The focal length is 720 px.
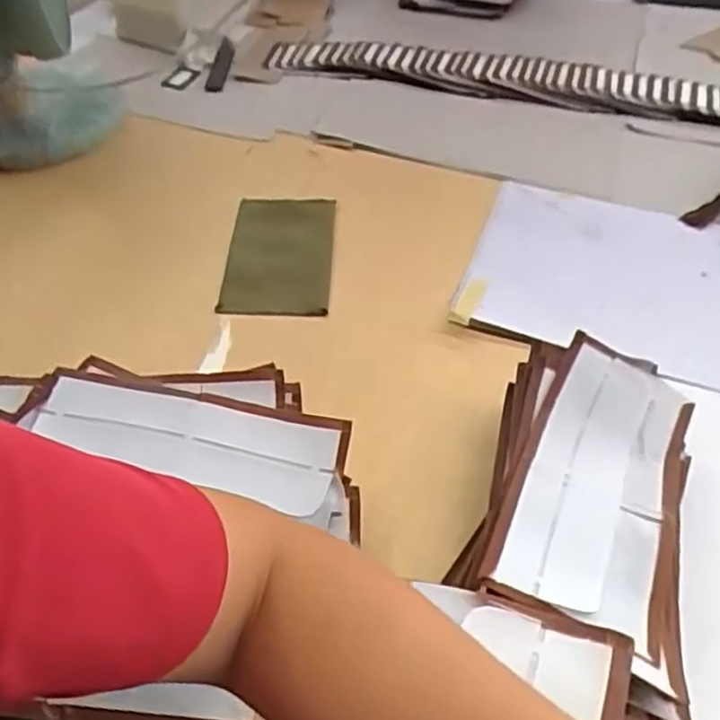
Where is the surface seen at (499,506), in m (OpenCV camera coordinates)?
(0.095, 0.100, 0.488)

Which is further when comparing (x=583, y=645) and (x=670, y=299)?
(x=670, y=299)

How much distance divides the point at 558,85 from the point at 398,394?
0.56 meters

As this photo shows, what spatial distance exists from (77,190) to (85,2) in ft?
1.69

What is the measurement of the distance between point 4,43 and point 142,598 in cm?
73.9

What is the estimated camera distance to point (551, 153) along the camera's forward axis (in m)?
0.96

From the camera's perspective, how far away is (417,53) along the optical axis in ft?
3.22

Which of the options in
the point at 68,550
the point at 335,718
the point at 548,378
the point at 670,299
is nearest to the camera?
the point at 68,550

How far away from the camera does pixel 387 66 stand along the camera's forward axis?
39.78 inches

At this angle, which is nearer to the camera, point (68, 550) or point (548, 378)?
point (68, 550)

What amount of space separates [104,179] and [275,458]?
1.512 feet

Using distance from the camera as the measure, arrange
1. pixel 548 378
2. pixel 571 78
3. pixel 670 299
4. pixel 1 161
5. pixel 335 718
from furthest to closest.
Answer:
pixel 571 78, pixel 1 161, pixel 670 299, pixel 548 378, pixel 335 718

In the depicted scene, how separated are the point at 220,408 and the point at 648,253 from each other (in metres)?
0.49

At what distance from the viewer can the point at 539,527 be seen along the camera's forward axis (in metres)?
0.46

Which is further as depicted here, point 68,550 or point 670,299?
point 670,299

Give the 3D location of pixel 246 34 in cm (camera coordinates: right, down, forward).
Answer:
(-18.3, -52.4, 115.8)

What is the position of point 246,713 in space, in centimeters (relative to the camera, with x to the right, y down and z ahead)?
(-7.0, 21.8, 44.3)

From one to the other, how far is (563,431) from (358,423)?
174mm

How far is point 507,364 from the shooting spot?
653mm

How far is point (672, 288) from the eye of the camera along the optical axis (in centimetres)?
74.2

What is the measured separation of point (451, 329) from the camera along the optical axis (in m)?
0.68

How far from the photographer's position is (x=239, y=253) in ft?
2.46

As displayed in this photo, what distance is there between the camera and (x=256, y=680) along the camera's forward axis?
1.006ft
